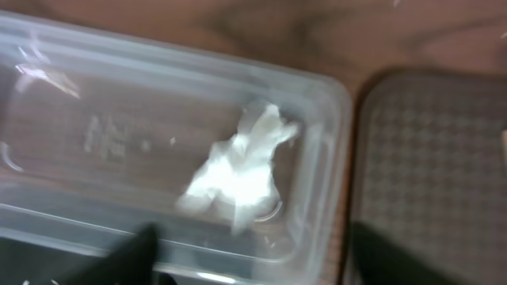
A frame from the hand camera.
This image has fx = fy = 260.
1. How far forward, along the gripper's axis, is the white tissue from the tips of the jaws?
About 13.7 centimetres.
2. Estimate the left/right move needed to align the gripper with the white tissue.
My estimate is 2.1 centimetres left.
